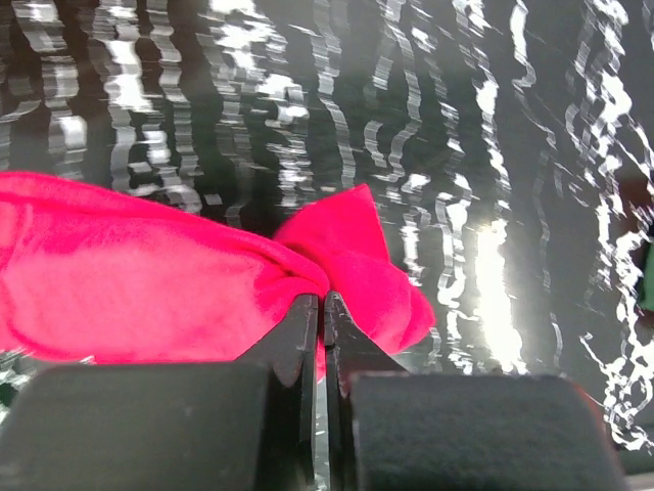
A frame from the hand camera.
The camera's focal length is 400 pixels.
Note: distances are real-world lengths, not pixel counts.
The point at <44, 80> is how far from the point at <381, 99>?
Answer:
approximately 292 mm
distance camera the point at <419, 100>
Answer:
approximately 360 mm
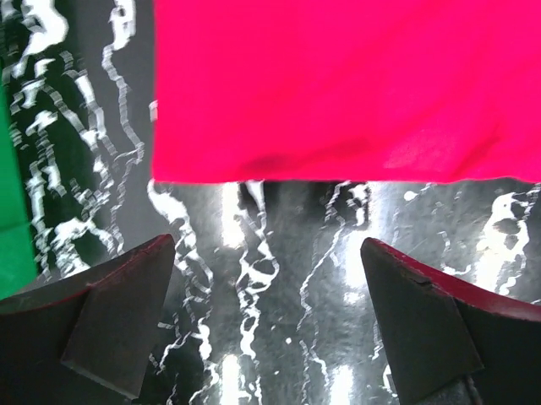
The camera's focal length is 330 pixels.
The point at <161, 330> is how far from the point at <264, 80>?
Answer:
approximately 196 mm
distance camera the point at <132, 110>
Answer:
approximately 212 mm
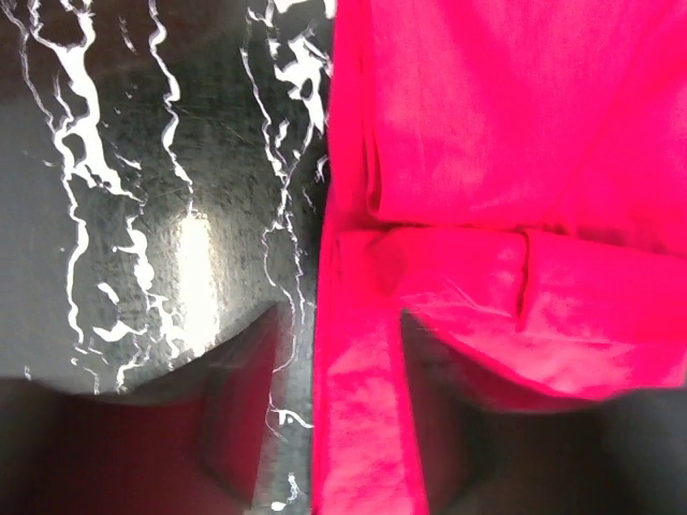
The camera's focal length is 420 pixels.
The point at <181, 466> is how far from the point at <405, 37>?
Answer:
approximately 171 mm
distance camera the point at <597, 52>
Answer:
approximately 174 mm
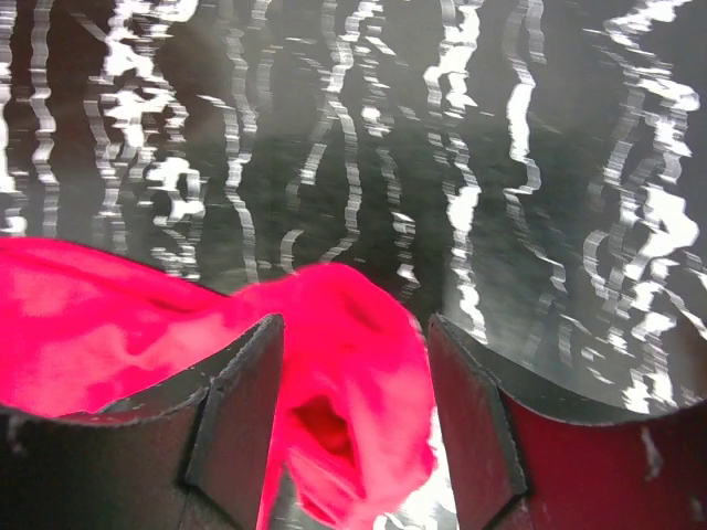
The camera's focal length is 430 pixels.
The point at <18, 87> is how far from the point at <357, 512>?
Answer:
approximately 355 mm
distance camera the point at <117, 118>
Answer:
approximately 289 mm
